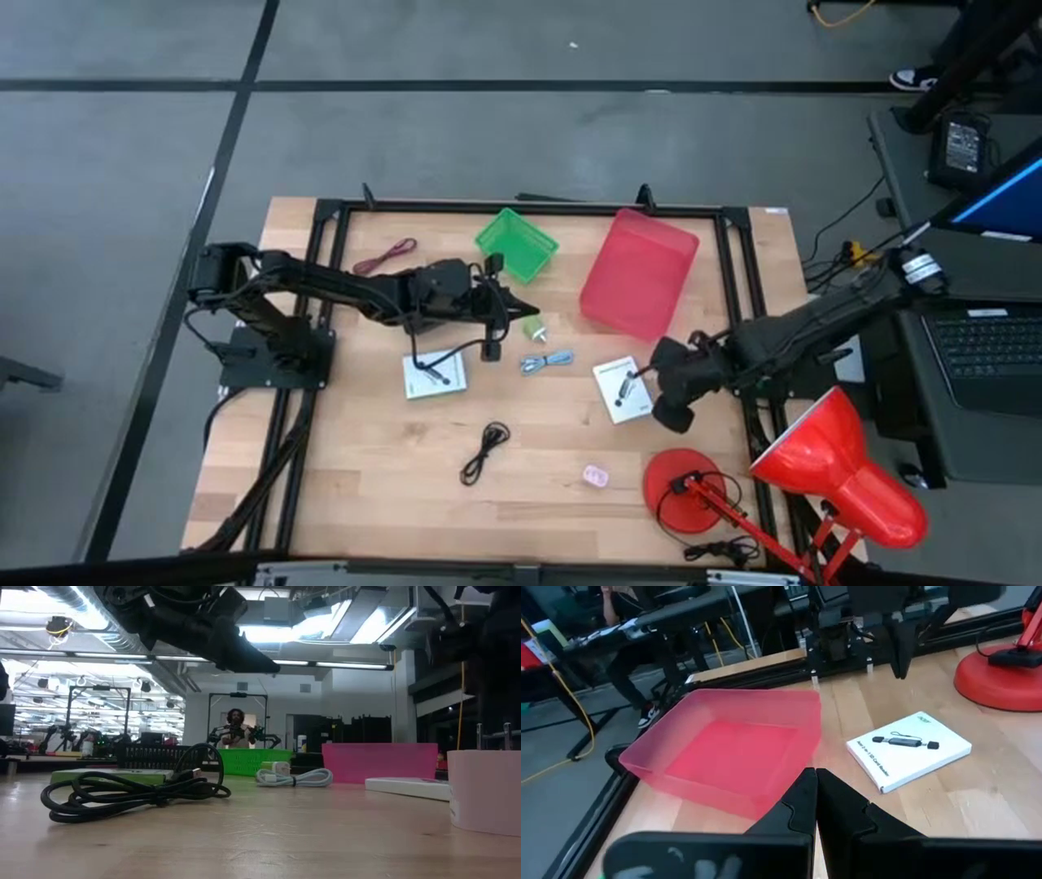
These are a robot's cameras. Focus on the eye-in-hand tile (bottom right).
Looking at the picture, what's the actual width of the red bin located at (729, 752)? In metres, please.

0.275 m

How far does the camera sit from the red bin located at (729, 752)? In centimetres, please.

42.7 cm

